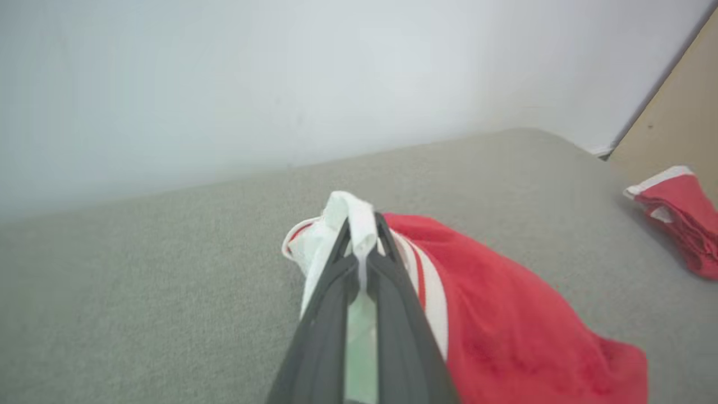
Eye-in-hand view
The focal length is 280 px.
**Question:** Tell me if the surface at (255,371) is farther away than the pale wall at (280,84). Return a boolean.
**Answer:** false

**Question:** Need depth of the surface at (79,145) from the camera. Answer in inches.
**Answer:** 13.8

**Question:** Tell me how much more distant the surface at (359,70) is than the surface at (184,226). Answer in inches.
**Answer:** 7.3

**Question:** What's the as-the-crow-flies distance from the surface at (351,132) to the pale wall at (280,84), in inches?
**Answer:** 6.1

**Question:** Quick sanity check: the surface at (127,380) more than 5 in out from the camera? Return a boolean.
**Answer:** true

